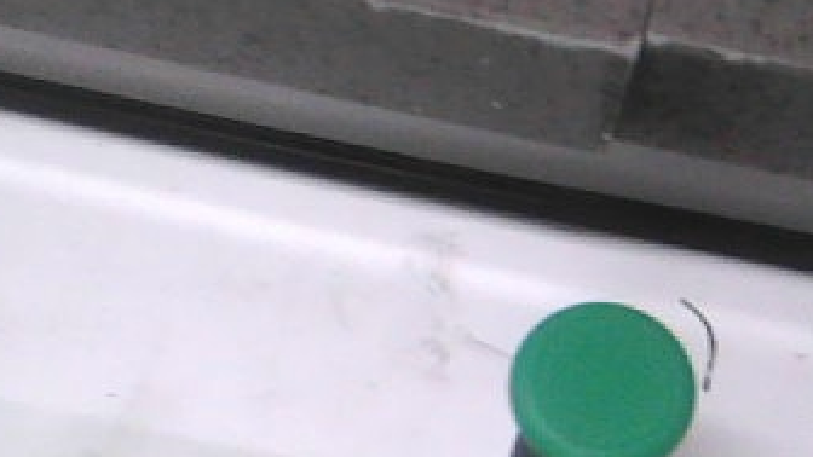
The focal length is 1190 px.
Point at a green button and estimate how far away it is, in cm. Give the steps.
Location: (603, 388)
Opposite edges: (511, 391), (695, 391)
Apparent size = 695 - 511 = 184 px
Actual size ≈ 3.7 cm
Distance from the camera = focal length · actual size / apparent size = 1190 · 3.7 / 184 = 23.9 cm
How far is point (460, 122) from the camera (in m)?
0.286
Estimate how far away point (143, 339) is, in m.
0.327
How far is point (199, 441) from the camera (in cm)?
31.6
